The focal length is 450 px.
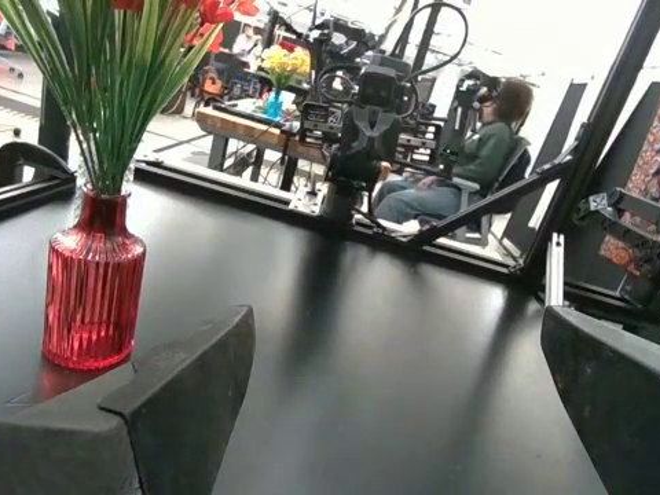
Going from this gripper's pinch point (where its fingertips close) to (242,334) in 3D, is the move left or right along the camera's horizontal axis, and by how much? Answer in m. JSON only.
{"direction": "left", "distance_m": 0.037}

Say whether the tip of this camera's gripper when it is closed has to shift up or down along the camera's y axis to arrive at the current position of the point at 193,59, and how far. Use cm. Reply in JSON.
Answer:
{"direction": "up", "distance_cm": 14.4}

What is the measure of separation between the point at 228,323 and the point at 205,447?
0.077ft

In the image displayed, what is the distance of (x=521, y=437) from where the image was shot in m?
0.370

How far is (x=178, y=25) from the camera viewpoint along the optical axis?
10.40 inches

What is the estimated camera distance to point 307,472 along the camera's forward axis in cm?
28.8

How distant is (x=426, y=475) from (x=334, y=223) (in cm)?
51.6

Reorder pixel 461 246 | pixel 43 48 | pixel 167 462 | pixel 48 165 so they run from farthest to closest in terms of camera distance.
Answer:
1. pixel 461 246
2. pixel 48 165
3. pixel 43 48
4. pixel 167 462

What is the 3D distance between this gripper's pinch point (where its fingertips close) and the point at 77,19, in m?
0.256

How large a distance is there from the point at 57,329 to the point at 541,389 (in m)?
0.443

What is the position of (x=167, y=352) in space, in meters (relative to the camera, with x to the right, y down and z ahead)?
(-0.029, 0.019, 0.081)

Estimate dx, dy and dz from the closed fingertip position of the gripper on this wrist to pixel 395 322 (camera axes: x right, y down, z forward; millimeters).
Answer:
(58, 67, 403)

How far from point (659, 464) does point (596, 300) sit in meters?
0.843

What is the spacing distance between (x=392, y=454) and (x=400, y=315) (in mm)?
231

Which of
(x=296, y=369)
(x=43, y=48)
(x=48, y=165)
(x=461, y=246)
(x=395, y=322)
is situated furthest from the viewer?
(x=461, y=246)

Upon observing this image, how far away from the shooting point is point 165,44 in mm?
267

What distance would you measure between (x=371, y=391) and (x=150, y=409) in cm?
33.9

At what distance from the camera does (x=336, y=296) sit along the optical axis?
541 mm

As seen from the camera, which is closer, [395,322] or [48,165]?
[395,322]

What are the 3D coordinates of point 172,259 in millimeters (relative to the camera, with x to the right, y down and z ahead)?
(-181, 14, 528)

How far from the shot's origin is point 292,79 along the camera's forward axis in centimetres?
236.7

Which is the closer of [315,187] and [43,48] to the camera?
[43,48]

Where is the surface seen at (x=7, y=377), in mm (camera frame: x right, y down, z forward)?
(-211, 85, 306)

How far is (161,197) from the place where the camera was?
2.384 feet

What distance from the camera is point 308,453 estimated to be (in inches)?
11.93

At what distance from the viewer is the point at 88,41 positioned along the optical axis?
0.258 meters

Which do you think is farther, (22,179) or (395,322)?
(22,179)
